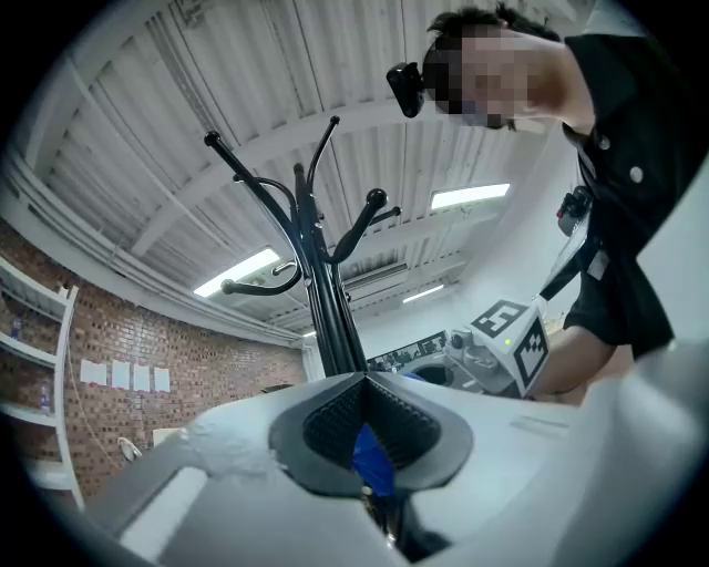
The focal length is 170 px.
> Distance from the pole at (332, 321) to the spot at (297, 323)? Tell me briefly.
About 4.33 m.
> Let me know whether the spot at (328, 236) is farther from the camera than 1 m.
yes
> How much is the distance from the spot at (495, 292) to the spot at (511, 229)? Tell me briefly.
They're about 1.62 m apart.
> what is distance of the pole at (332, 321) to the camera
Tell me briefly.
Maybe 0.19 m.
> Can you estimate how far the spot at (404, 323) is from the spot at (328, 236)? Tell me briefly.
That's roughly 3.81 m.
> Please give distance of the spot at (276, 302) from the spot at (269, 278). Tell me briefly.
I'd say 0.99 m.
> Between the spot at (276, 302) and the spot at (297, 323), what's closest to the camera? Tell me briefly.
Pretty sure it's the spot at (276, 302).
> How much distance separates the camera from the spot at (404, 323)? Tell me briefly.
It's roughly 5.12 m from the lens.
